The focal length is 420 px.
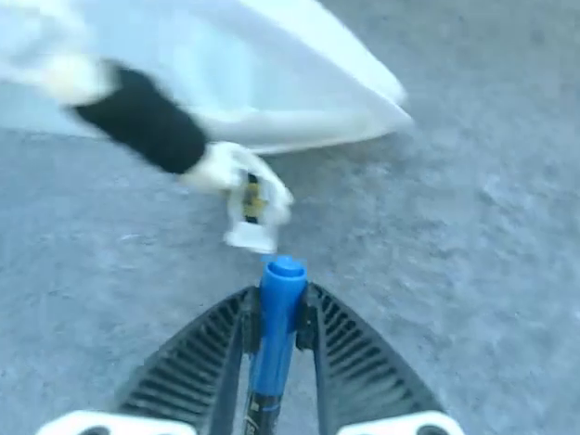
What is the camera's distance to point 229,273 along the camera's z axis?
27.9 cm

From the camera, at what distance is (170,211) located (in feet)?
1.006

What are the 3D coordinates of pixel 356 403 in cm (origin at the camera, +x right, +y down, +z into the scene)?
(1.3, 3.7, 8.3)

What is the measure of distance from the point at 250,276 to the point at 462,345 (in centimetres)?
13.2

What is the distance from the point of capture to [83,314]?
12.44 inches

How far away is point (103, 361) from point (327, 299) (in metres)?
0.245

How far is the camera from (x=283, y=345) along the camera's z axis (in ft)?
0.406

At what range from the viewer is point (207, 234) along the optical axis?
291mm

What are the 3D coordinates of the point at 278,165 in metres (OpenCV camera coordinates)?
(-0.008, -0.035, 0.284)

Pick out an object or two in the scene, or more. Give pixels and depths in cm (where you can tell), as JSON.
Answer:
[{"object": "pouch", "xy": [228, 59]}, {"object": "blue pen", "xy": [272, 342], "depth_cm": 12.3}]

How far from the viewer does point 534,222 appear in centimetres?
22.0

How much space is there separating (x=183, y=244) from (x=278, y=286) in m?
0.195

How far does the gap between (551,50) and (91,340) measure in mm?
354

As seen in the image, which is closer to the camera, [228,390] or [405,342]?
[228,390]

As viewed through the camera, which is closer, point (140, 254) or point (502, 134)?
point (502, 134)

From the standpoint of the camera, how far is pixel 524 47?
0.788ft

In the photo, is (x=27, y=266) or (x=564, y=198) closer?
(x=564, y=198)

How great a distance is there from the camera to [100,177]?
338 mm
